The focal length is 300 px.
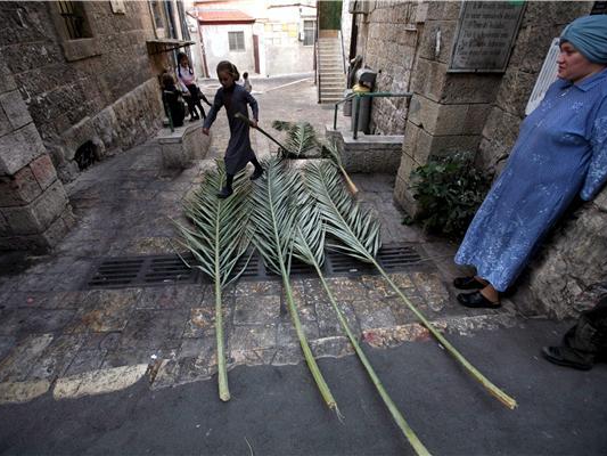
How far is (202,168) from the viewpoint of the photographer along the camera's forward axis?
492 centimetres

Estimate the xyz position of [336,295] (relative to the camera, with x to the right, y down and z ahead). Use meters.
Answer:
(0.28, 0.57, 2.58)

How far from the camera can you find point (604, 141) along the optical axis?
1735 millimetres

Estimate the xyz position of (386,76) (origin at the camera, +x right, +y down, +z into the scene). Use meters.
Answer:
(1.88, -3.44, 6.98)

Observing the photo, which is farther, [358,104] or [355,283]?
[358,104]

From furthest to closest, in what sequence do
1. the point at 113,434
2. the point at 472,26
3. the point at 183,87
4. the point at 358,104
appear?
the point at 183,87
the point at 358,104
the point at 472,26
the point at 113,434

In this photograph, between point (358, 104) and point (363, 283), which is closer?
point (363, 283)

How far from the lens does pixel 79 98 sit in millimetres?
5226

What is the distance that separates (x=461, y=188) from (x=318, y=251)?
4.94 feet

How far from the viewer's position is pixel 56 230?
3.17 metres

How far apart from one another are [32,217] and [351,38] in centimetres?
1038

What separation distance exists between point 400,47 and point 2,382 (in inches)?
288

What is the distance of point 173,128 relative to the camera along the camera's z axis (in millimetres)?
4994

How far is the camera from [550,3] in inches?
92.0

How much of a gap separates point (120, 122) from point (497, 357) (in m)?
7.62

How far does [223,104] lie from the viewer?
3.69 m

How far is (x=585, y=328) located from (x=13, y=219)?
4.59 metres

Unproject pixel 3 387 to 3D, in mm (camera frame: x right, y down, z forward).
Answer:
(-1811, 960, 1796)

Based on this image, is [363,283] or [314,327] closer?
[314,327]

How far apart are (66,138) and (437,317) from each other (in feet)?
18.8

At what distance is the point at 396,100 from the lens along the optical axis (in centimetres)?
615

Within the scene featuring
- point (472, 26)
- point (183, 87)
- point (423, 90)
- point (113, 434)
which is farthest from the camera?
point (183, 87)

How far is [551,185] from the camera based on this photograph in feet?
6.38
